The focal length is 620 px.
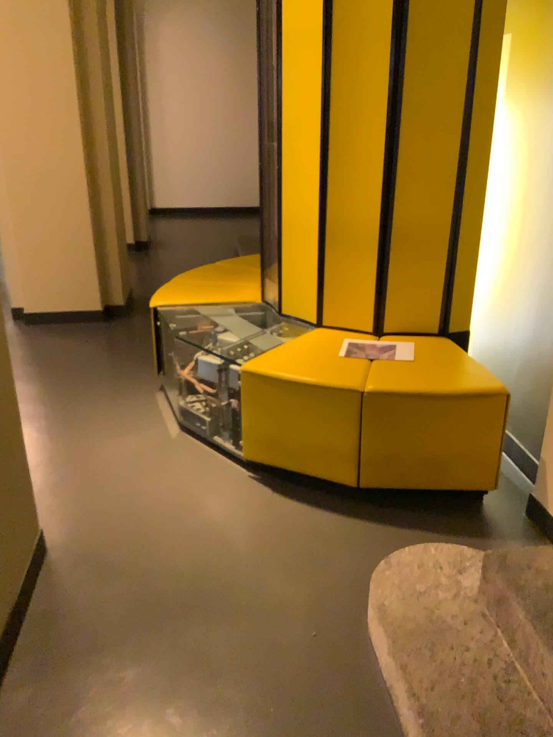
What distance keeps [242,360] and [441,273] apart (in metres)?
0.94

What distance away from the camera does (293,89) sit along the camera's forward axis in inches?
104

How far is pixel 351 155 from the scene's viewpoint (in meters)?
2.55

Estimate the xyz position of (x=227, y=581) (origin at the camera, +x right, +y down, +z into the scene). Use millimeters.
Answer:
(-154, 715, 1991)

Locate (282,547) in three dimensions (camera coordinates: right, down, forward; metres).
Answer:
(0.02, 0.65, 2.16)

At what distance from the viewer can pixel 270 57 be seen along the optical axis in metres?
2.70

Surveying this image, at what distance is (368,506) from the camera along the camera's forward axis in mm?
2393

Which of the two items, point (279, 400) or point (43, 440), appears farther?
point (43, 440)

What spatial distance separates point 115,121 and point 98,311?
136cm

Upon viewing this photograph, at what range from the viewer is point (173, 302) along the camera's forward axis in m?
3.35

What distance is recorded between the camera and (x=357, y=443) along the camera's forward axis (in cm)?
231

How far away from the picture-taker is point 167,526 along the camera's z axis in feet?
7.44

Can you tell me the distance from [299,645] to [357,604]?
243 mm

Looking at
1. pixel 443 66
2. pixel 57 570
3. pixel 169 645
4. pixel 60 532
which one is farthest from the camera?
pixel 443 66

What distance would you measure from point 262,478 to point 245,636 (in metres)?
0.86

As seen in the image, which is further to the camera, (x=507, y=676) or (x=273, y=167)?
(x=273, y=167)

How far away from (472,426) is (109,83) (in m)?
3.43

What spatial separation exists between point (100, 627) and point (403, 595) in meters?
0.88

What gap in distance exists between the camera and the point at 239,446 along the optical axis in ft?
8.63

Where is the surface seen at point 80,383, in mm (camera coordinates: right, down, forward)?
(-1103, 127, 3494)

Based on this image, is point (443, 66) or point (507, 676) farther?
point (443, 66)

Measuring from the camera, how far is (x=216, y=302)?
133 inches

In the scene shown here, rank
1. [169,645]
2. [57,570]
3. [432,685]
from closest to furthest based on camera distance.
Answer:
[432,685]
[169,645]
[57,570]
